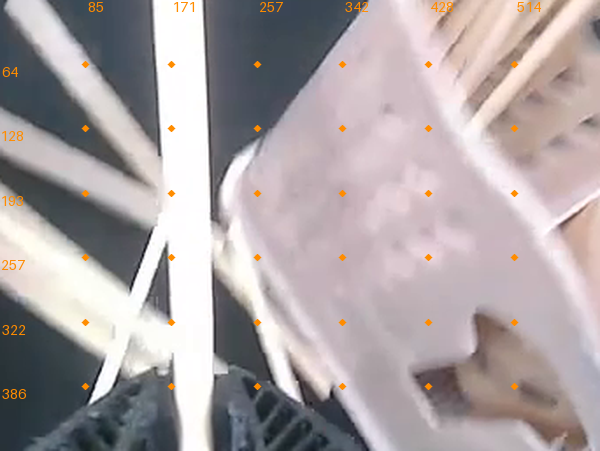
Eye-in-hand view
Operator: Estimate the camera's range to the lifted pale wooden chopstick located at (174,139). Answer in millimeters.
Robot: about 126 mm
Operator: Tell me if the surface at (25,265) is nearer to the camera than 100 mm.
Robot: no
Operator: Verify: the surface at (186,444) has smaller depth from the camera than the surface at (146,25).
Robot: yes
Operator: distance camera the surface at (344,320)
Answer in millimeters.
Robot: about 290 mm
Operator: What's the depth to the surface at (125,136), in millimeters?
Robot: about 307 mm
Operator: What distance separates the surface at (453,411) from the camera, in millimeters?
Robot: about 275 mm
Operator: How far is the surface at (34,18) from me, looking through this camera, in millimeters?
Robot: about 306 mm
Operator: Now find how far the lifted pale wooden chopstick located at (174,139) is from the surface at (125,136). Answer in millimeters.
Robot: about 189 mm
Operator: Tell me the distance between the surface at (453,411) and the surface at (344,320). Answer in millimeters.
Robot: about 50 mm
